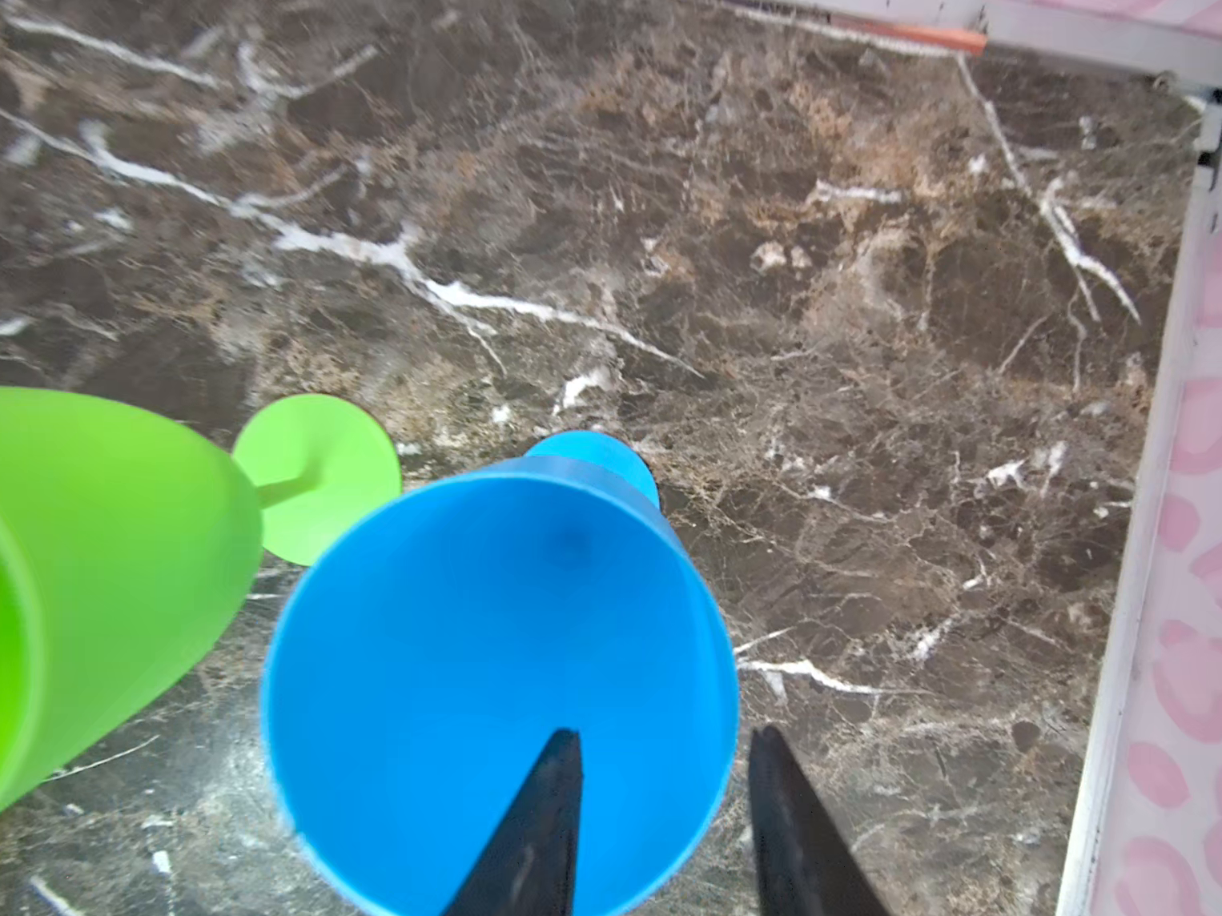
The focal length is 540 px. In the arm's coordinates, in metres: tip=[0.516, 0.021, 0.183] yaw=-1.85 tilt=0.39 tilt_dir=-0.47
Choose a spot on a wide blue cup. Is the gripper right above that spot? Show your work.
Wide blue cup: pixel (392, 659)
Where the gripper would land: (629, 532)
Offset right in the image: about -0.058 m
Offset up in the image: about 0.004 m
Image right, in the arm's axes = (cos(yaw), sin(yaw)) = (cos(-1.85), sin(-1.85)) = (-0.276, -0.961)
Image up, in the arm's axes = (-sin(yaw), cos(yaw)) = (0.961, -0.276)
Move = offset right * image right + offset up * image up = -0.058 * (-0.276, -0.961) + 0.004 * (0.961, -0.276) = (0.020, 0.055) m
Target = tip + move = (0.516, 0.021) + (0.020, 0.055) = (0.536, 0.076) m
Distance to move = sqrt(0.020^2 + 0.055^2) = 0.059 m
Lined up (within 0.02 m)? 0.059 >= 0.02, so no
